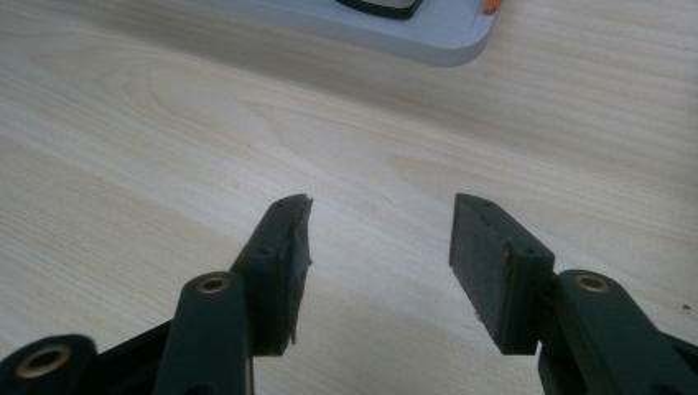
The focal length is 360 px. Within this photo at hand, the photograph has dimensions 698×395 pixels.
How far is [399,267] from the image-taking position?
0.155 metres

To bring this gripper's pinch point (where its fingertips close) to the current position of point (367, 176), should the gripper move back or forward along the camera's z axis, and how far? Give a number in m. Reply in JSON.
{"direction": "forward", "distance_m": 0.061}

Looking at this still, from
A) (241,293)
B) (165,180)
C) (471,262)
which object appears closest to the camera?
(241,293)

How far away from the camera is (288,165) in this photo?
180mm

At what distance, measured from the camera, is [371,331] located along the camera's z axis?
0.146m

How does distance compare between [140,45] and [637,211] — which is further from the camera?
[140,45]

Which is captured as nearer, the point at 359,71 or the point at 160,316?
the point at 160,316

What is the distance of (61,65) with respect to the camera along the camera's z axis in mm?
223

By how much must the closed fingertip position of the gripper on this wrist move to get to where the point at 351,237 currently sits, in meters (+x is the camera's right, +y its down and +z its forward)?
(-0.007, 0.012, 0.050)

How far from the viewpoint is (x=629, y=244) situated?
0.150 m

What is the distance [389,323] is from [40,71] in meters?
0.259

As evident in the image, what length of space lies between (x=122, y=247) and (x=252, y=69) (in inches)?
4.60

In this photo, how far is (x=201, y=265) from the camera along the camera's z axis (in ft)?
0.537

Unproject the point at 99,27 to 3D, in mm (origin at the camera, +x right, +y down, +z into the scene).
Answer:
(-164, -113, 234)

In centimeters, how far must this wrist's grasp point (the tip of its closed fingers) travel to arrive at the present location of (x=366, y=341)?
6.1

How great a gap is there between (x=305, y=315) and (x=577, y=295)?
111mm

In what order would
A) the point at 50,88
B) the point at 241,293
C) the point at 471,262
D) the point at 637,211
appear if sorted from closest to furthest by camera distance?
the point at 241,293 → the point at 471,262 → the point at 637,211 → the point at 50,88

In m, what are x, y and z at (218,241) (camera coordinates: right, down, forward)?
(-0.061, 0.020, 0.168)

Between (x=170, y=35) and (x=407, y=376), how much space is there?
23.5 cm

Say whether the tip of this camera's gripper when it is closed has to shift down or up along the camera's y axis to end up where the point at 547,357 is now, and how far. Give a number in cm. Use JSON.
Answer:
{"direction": "down", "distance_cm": 2.4}

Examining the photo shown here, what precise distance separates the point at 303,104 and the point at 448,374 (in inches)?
5.72

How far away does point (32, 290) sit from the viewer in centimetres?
16.7

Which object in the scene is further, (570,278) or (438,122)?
(438,122)

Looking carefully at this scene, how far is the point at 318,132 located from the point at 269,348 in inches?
5.09

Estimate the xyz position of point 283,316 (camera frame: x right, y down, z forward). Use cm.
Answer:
(-1.3, 2.4, 7.3)

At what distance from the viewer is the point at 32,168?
7.65 inches

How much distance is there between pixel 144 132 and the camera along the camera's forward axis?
7.73 inches
